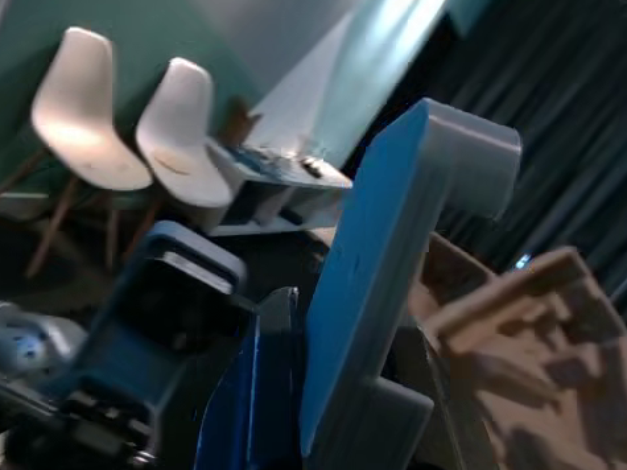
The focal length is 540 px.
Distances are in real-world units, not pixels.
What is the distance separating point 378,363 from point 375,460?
0.038 ft

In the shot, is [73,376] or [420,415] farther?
[73,376]

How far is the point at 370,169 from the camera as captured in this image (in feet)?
0.273

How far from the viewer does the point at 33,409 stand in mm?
208

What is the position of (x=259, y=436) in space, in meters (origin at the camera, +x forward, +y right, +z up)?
(0.067, -0.007, -0.025)

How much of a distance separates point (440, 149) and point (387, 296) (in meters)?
0.018

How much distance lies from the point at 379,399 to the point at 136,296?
19.4cm

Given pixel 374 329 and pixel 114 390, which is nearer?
pixel 374 329

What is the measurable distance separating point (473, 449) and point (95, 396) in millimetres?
199

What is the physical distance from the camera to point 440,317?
1.188 ft

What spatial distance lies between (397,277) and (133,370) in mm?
205

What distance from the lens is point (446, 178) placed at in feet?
0.206

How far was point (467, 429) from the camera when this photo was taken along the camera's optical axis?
0.071 m

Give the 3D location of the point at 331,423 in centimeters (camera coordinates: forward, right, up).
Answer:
(6.3, 0.2, -2.2)

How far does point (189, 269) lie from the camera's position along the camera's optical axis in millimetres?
235

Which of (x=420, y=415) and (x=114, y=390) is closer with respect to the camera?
(x=420, y=415)

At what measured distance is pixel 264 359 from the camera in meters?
0.076

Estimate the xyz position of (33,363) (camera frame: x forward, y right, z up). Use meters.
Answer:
(0.280, -0.151, -0.070)

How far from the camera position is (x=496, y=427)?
37.9 cm

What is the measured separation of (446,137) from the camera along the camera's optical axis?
63 millimetres
